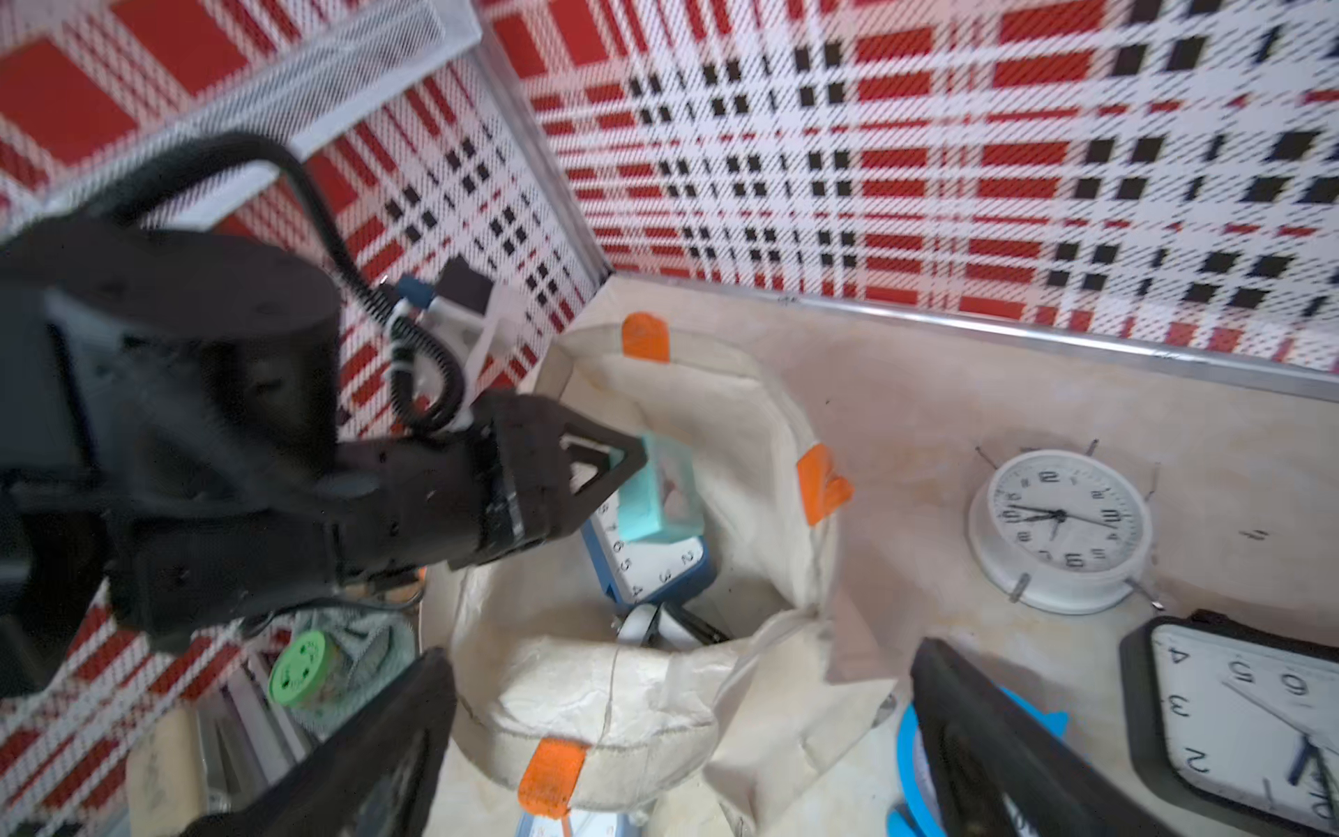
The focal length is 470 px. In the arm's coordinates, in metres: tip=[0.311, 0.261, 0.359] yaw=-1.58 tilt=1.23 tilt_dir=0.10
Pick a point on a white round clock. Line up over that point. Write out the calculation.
White round clock: at (1057, 518)
Spot straight below the gripper: (823, 823)
Gap right in the image ≈ 0.214 m
Gap up in the image ≈ 0.166 m
Image right, in the arm's axes = (cos(yaw), sin(yaw)) = (cos(-1.58), sin(-1.58)) = (-0.009, -1.000)
Image up, in the arm's axes = (-sin(yaw), cos(yaw)) = (1.000, -0.009)
Move = gap right × image right + gap up × image up = 0.214 × (-0.009, -1.000) + 0.166 × (1.000, -0.009) = (0.164, -0.215) m
Goal = tip + move = (0.311, 0.261) + (0.164, -0.215) = (0.475, 0.046) m
Length of the move = √(0.164² + (-0.215)²) = 0.270 m
Already lined up (within 0.02 m)? 0.270 ≥ 0.02, so no
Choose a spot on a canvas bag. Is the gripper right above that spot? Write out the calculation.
Canvas bag: at (588, 722)
Spot straight below the gripper: (823, 823)
Gap right in the image ≈ -0.122 m
Gap up in the image ≈ 0.038 m
Image right, in the arm's axes = (cos(yaw), sin(yaw)) = (cos(-1.58), sin(-1.58)) = (-0.009, -1.000)
Image up, in the arm's axes = (-sin(yaw), cos(yaw)) = (1.000, -0.009)
Move = gap right × image right + gap up × image up = -0.122 × (-0.009, -1.000) + 0.038 × (1.000, -0.009) = (0.039, 0.122) m
Goal = tip + move = (0.311, 0.261) + (0.039, 0.122) = (0.350, 0.383) m
Length of the move = √(0.039² + 0.122²) = 0.128 m
Lined up (within 0.02 m)? 0.128 ≥ 0.02, so no
